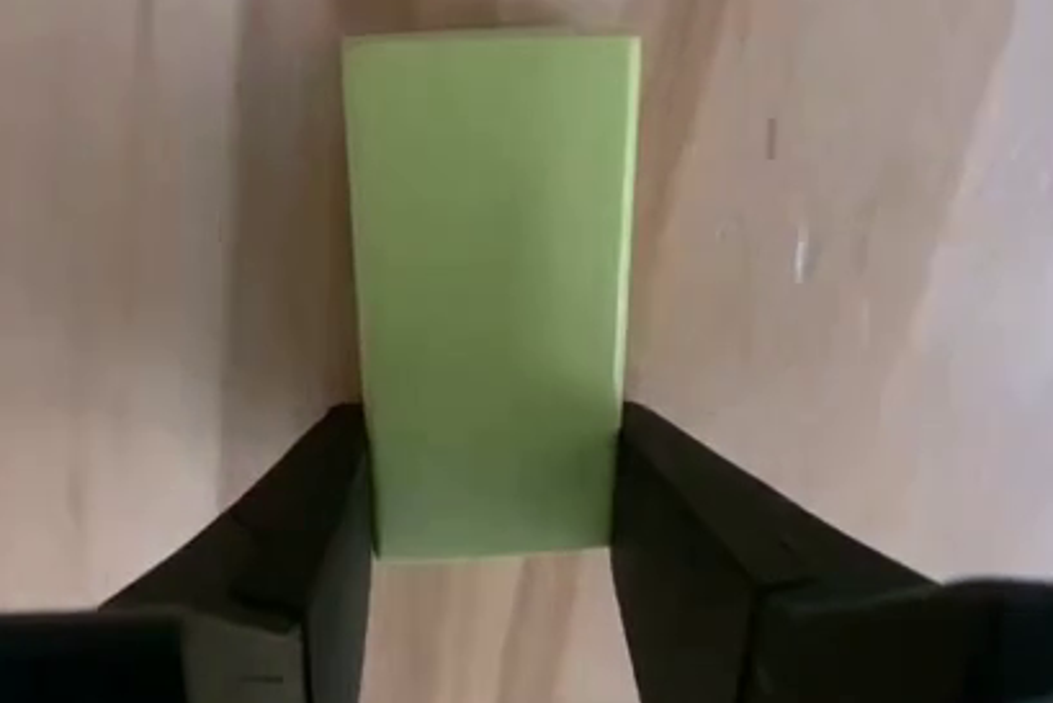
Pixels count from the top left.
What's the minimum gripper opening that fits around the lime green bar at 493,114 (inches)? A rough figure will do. About 1 inch, judging by the image.
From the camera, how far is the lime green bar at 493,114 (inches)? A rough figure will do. 3 inches.
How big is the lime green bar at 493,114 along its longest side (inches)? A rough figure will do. 2 inches end to end.
